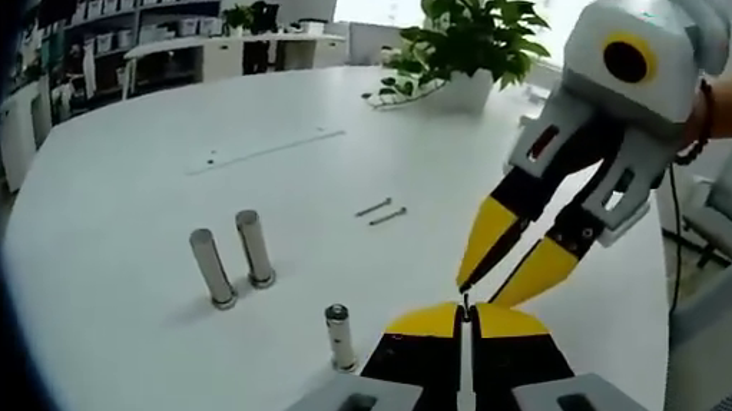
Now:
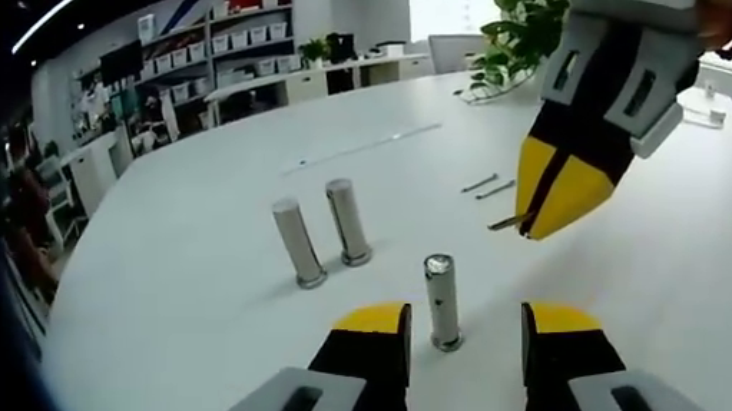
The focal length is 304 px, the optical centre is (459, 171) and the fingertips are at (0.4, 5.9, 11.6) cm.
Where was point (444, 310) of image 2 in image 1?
[341, 346]
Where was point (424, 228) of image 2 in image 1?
[324, 253]
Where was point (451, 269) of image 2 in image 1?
[346, 317]
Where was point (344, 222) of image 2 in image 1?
[252, 250]
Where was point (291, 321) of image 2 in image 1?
[206, 343]
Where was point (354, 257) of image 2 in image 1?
[260, 280]
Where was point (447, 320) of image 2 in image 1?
[344, 352]
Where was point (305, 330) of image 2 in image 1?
[223, 351]
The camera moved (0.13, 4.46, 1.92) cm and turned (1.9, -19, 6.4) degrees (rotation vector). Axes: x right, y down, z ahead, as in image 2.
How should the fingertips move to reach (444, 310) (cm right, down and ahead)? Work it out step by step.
In image 1: (341, 346)
Lens distortion: too large to triangulate
Depth by eye ≈ 13.7 cm
Right of the camera ≈ -0.7 cm
Down from the camera ≈ 6.7 cm
Offset = (right, down, depth) - fingertips = (-0.7, 6.7, 13.7) - (0.4, 5.9, 11.6) = (-1.1, 0.8, 2.1) cm
If I closed now, would that point be between the fingertips? no
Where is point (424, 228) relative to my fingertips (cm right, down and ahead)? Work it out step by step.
In image 1: (324, 253)
Lens distortion: too large to triangulate
Depth by eye ≈ 26.4 cm
Right of the camera = (x - centre x) × depth / focal length = (424 - 459) × 26.4 / 304 = -3.0 cm
Down from the camera = (y - centre y) × depth / focal length = (228 - 171) × 26.4 / 304 = 5.0 cm
Offset = (right, down, depth) - fingertips = (-3.0, 5.0, 26.4) - (0.4, 5.9, 11.6) = (-3.4, -0.9, 14.8) cm
If I closed now, would that point be between the fingertips? no
